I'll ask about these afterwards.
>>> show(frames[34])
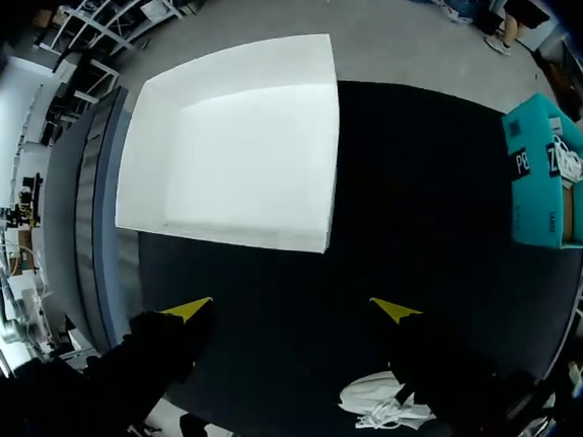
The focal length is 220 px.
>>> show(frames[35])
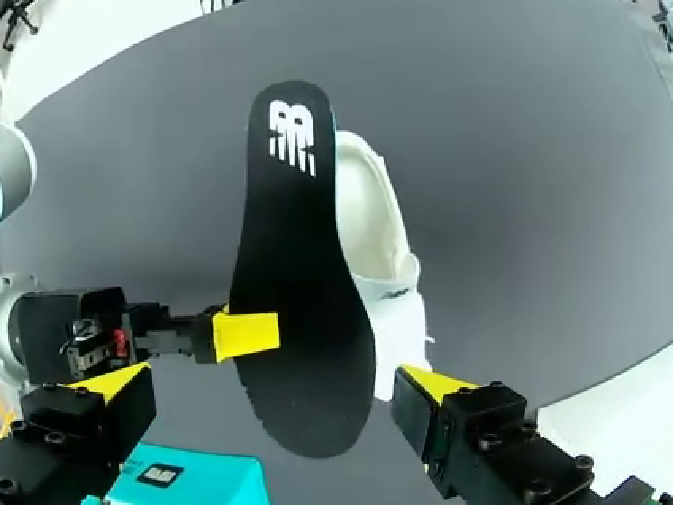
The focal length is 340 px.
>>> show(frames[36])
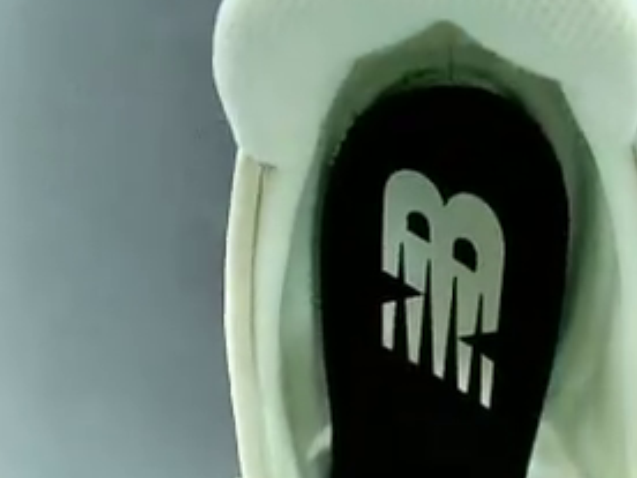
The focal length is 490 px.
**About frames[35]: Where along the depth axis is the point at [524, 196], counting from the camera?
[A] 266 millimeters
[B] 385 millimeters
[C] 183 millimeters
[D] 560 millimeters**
[B]

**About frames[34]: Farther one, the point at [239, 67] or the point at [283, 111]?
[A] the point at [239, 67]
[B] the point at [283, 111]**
[B]

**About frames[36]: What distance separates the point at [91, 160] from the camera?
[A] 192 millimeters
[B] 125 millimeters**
[A]

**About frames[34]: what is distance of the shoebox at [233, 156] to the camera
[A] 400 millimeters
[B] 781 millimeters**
[A]

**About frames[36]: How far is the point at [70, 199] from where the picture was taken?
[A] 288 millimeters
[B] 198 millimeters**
[B]

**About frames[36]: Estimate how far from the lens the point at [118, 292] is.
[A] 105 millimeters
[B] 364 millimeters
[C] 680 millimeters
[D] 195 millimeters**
[D]

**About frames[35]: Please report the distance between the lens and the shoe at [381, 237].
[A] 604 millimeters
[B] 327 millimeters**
[B]

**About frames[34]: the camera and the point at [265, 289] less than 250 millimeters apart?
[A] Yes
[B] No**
[B]

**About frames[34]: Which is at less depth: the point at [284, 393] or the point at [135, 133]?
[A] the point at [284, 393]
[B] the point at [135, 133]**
[B]

